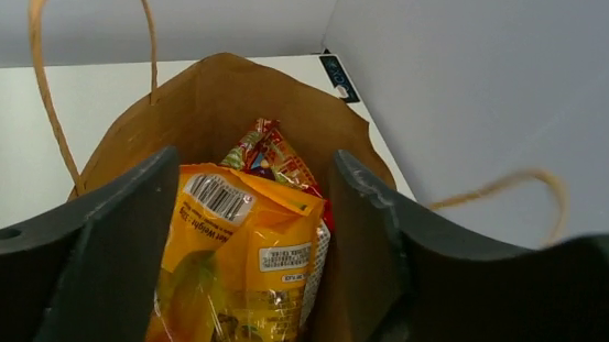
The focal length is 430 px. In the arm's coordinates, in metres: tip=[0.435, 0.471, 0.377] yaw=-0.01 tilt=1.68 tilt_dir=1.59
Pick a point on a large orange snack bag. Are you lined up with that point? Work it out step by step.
Large orange snack bag: at (238, 271)
Spot straight below the gripper: (199, 321)
Error right in the picture: about 0.017 m
Error up in the picture: about 0.021 m
Picture right, in the arm's axes = (cos(yaw), sin(yaw)) = (cos(-0.01), sin(-0.01)) = (1.000, -0.010)
Picture up, in the arm's axes = (-sin(yaw), cos(yaw)) = (0.010, 1.000)
Move = error right * picture right + error up * picture up = 0.017 * (1.000, -0.010) + 0.021 * (0.010, 1.000) = (0.017, 0.021) m
Target = tip + move = (0.435, 0.471) + (0.017, 0.021) = (0.452, 0.492) m
Length of the move = sqrt(0.017^2 + 0.021^2) = 0.027 m
Lined up (within 0.02 m)? 0.027 >= 0.02, so no
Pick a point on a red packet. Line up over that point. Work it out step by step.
Red packet: at (273, 150)
Spot straight below the gripper: (199, 321)
Error right in the picture: about 0.035 m
Error up in the picture: about 0.111 m
Picture right, in the arm's axes = (cos(yaw), sin(yaw)) = (cos(-0.01), sin(-0.01)) = (1.000, -0.010)
Picture up, in the arm's axes = (-sin(yaw), cos(yaw)) = (0.010, 1.000)
Move = error right * picture right + error up * picture up = 0.035 * (1.000, -0.010) + 0.111 * (0.010, 1.000) = (0.036, 0.111) m
Target = tip + move = (0.435, 0.471) + (0.036, 0.111) = (0.471, 0.582) m
Length of the move = sqrt(0.036^2 + 0.111^2) = 0.117 m
Lined up before moving (within 0.02 m)? 0.117 >= 0.02, so no
